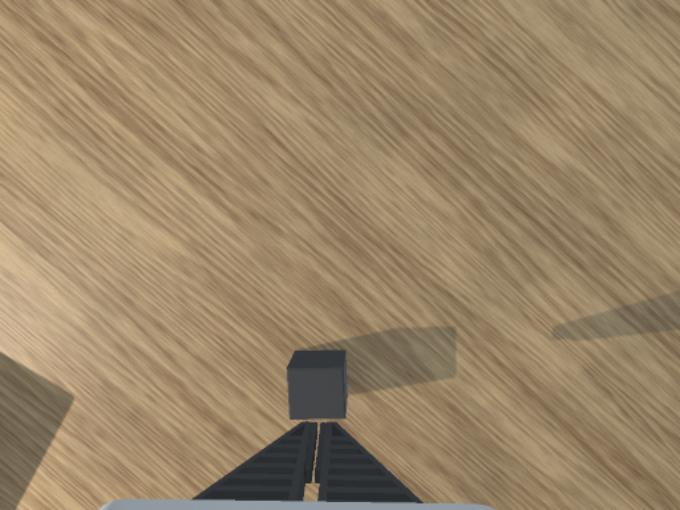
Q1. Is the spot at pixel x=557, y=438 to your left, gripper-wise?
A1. nope

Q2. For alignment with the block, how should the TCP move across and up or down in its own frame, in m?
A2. left by 0.002 m, then up by 0.006 m

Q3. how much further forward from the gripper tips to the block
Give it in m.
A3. 0.022 m

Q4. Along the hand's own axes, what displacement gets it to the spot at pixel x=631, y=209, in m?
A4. right by 0.133 m, then up by 0.080 m, then forward by 0.039 m

